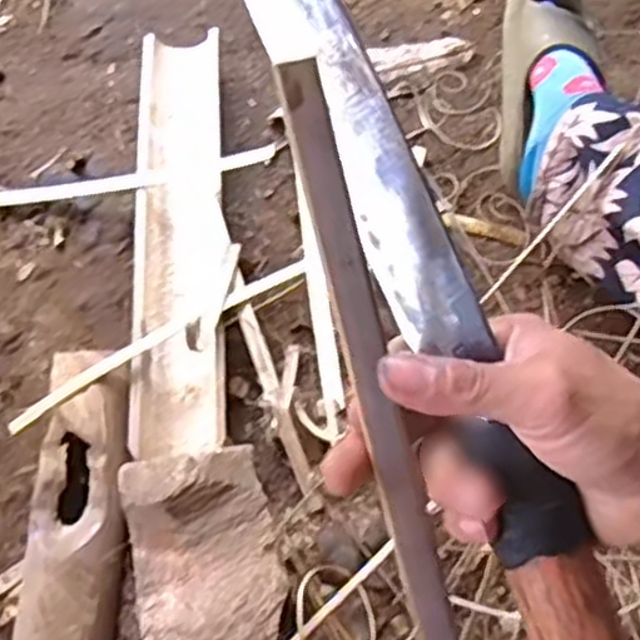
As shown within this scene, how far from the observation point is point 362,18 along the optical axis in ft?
3.03

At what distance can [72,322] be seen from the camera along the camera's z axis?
807 mm

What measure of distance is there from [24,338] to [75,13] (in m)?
0.38

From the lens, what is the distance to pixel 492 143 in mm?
836

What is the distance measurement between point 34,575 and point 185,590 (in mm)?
116

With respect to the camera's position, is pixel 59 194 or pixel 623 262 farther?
pixel 59 194

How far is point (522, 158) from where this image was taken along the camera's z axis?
78.7 centimetres

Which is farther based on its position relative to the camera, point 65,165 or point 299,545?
point 65,165

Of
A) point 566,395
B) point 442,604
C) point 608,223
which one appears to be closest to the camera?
point 566,395

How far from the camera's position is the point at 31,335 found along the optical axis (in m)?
0.80

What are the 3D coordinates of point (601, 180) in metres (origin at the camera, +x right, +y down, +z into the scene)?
(0.239, -0.118, 0.712)

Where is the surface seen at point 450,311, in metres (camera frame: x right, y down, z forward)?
(0.052, -0.004, 0.341)

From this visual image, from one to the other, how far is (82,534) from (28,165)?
0.38 meters

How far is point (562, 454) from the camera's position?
315 millimetres

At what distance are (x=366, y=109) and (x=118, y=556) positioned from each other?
0.49 m

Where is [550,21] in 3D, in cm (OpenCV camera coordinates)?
(22.5, -29.0, 80.2)

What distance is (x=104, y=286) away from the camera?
0.81 m

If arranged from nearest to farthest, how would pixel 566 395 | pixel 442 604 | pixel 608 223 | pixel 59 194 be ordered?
pixel 566 395
pixel 442 604
pixel 608 223
pixel 59 194

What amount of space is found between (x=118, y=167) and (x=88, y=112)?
3.22 inches

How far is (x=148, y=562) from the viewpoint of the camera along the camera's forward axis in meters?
0.68

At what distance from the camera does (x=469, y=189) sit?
2.720 feet

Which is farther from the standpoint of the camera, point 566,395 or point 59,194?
point 59,194

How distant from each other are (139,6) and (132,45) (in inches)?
2.49
